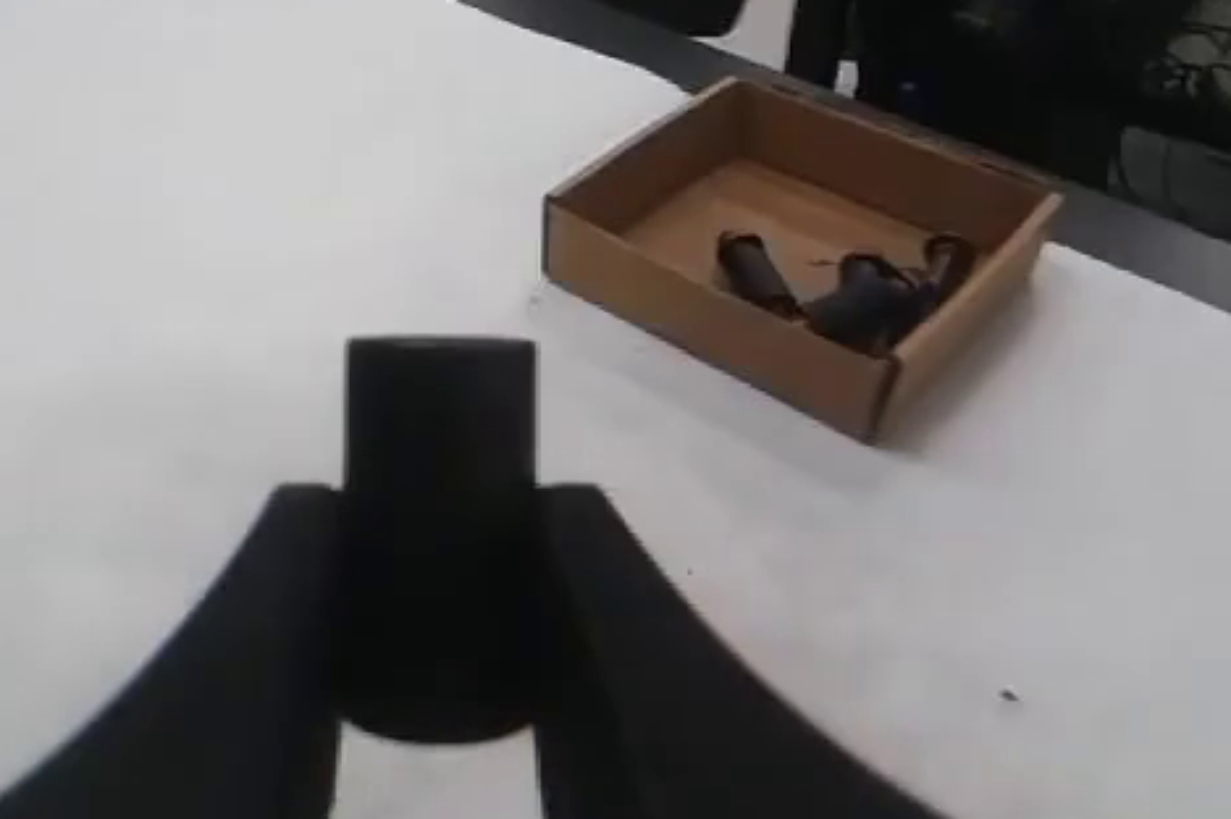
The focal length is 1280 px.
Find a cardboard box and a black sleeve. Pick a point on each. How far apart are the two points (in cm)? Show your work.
Cardboard box: pixel (649, 266), depth ≈ 49.8 cm
Black sleeve: pixel (442, 507), depth ≈ 10.8 cm
Difference in the image plane ≈ 8.3 cm
Depth difference = 49.8 − 10.8 = 39.0 cm
Straight-line distance = √(difference in the image plane² + depth difference²) = √(8.3² + 39.0²) = 39.9 cm
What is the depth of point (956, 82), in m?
1.74
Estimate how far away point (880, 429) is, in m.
0.46
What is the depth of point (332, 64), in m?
0.71
